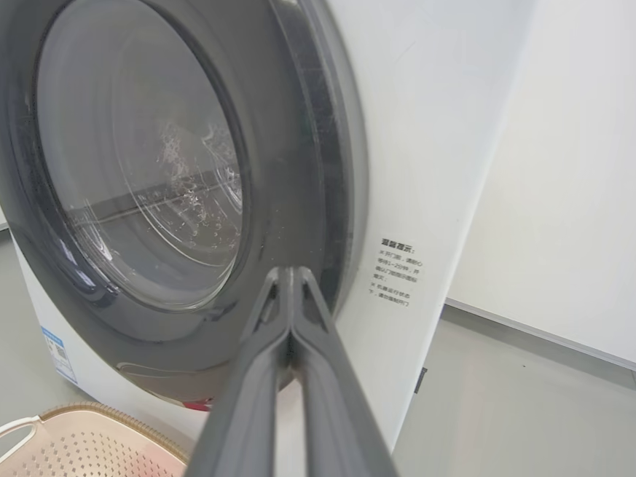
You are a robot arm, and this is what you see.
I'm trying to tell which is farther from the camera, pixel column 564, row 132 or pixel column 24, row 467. pixel column 564, row 132
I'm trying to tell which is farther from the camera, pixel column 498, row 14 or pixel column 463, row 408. pixel column 463, row 408
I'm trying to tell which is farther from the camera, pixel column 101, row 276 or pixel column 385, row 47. pixel column 101, row 276
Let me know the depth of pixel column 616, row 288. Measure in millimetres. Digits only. 788
